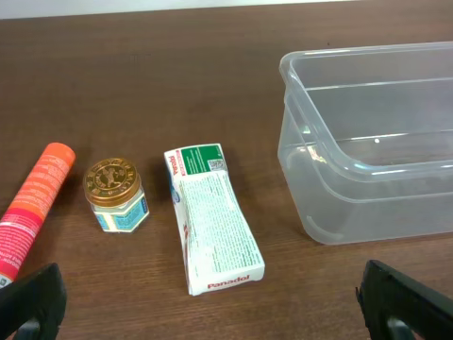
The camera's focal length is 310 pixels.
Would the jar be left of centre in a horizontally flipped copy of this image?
no

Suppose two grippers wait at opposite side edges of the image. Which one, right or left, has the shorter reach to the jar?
left

